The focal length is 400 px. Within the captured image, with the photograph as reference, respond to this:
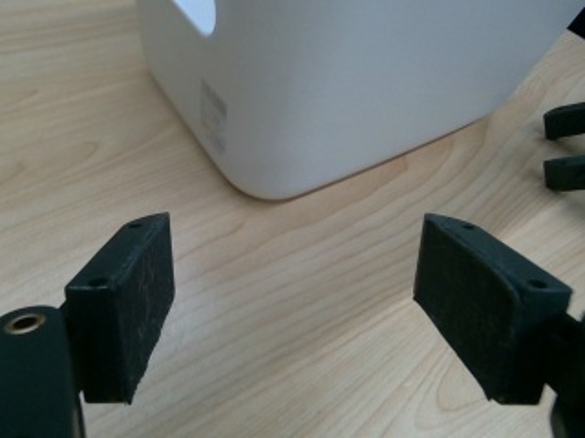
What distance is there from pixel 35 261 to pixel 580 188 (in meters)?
0.334

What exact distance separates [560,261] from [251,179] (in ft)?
0.649

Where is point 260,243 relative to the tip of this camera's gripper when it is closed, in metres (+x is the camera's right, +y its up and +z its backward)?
(-0.017, -0.006, -0.105)

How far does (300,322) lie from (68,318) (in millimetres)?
143

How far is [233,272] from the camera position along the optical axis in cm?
20.5

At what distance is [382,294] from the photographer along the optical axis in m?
0.217

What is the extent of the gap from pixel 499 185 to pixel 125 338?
283 millimetres

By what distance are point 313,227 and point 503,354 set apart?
16.2cm

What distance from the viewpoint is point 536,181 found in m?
0.299

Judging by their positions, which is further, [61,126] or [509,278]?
[61,126]

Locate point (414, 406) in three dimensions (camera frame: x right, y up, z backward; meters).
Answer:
(0.055, -0.086, -0.186)

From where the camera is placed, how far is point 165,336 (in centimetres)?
17.8

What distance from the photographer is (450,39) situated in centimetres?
18.6

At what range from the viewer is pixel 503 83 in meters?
0.274

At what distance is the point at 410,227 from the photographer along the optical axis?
0.816 ft

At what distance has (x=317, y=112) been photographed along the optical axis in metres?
0.174

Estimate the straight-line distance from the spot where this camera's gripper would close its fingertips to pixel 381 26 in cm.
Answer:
9.3

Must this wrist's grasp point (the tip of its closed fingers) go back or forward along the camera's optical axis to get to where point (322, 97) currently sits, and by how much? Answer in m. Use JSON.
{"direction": "forward", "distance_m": 0.054}

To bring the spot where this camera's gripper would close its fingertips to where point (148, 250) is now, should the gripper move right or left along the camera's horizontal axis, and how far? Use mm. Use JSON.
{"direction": "left", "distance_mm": 30}

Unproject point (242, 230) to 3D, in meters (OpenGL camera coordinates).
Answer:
(-0.028, -0.007, -0.220)

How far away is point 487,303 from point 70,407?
0.072 meters

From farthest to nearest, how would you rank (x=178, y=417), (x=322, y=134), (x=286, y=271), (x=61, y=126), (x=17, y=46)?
(x=17, y=46), (x=61, y=126), (x=286, y=271), (x=322, y=134), (x=178, y=417)

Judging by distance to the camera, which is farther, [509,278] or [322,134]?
[322,134]

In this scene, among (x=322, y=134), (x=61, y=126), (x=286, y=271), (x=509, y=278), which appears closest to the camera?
(x=509, y=278)

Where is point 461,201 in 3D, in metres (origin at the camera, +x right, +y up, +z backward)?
(0.110, 0.011, -0.271)

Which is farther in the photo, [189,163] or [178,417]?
[189,163]

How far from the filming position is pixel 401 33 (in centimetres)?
16.0
